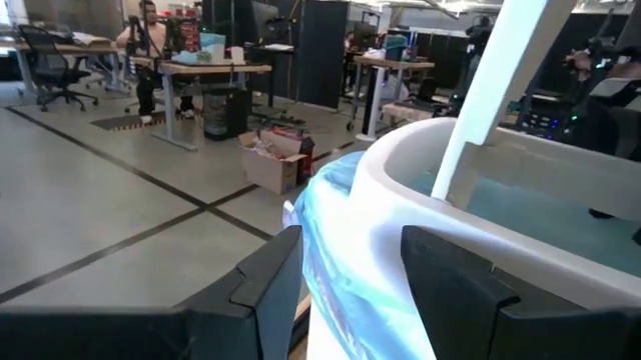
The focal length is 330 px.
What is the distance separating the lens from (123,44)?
3486mm

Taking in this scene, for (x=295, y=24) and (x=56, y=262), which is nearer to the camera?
(x=56, y=262)

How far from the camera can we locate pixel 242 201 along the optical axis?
94.70 inches

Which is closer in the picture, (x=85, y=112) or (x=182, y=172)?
(x=182, y=172)

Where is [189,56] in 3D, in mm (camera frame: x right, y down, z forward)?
(-1315, -1252, 3190)

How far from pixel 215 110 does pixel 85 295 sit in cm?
240.9

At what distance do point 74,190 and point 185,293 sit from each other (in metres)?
1.46

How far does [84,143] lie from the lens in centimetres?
312.9

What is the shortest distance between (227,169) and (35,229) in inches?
54.76

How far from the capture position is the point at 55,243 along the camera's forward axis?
5.783 ft

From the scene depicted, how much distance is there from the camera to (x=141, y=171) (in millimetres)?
2692

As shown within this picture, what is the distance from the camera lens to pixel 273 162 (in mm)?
2527

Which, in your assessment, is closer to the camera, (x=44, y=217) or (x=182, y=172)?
(x=44, y=217)

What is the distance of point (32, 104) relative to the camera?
412.0 cm

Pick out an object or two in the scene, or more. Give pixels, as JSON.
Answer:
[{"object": "bag", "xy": [336, 230]}]

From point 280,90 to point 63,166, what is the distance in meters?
2.80

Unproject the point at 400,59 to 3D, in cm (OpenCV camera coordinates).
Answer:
(81.8, -130.2, 341.0)

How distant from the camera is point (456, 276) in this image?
2.82 inches
